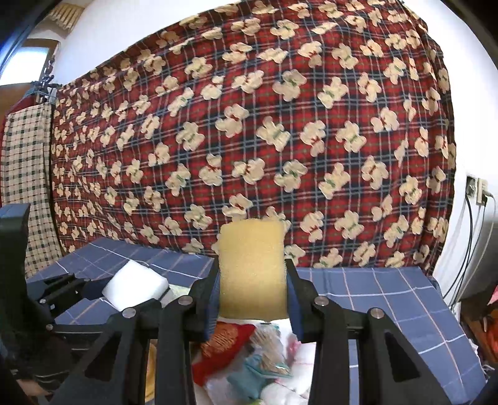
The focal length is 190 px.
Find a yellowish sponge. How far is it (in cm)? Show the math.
Location: (253, 286)
Endpoints: (220, 271), (285, 269)
Apparent size = √((285 - 220)² + (271 - 269)²) = 65 px
Physical size ≈ 3.7 cm
Depth = focal length × physical size / apparent size = 190 × 3.7 / 65 = 10.8 cm
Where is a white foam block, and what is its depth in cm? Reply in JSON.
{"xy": [135, 283], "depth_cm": 14.7}
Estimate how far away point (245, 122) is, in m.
0.39
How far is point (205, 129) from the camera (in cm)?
40.8
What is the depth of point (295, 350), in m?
0.21
